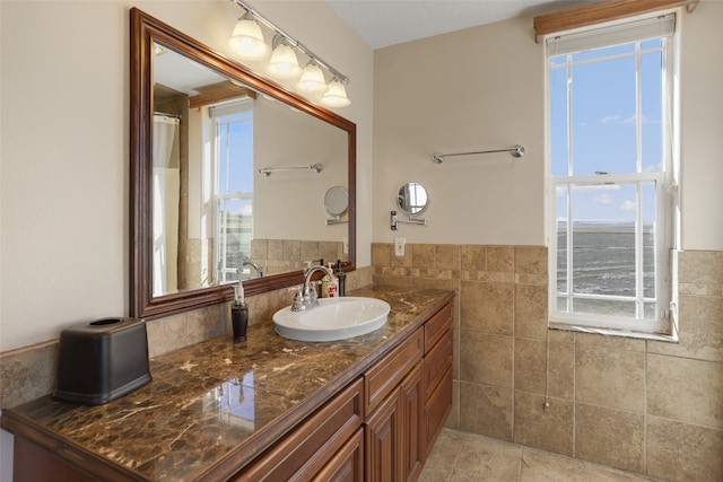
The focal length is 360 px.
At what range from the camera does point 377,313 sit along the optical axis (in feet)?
5.27

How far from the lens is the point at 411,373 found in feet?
5.15

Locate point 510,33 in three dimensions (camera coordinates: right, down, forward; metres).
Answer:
(0.89, -1.25, 2.16)

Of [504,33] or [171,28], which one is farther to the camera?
[504,33]

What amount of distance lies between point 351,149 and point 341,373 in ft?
5.18

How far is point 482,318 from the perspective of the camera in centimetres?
222

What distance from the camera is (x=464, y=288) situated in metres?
2.26

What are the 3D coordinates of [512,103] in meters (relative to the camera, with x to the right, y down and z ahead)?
(0.90, -0.83, 2.15)

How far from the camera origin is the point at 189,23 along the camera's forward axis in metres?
1.24

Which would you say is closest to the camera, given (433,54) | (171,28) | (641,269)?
(171,28)

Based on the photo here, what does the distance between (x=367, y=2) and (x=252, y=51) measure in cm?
100

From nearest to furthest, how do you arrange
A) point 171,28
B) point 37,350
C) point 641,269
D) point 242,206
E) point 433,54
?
point 37,350
point 171,28
point 242,206
point 641,269
point 433,54

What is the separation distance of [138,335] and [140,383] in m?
0.12

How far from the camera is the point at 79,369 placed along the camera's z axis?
84 cm

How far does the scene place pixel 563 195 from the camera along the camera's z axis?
2160 millimetres

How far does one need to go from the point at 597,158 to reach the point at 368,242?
146 centimetres

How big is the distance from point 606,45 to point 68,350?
2.74m

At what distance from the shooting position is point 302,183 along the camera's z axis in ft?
6.10

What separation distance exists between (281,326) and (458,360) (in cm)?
141

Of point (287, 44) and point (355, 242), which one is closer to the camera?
point (287, 44)

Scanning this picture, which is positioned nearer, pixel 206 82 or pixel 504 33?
pixel 206 82

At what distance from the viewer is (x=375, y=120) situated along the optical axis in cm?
254

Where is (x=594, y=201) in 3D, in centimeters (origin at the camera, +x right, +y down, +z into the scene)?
(136, -23, 209)
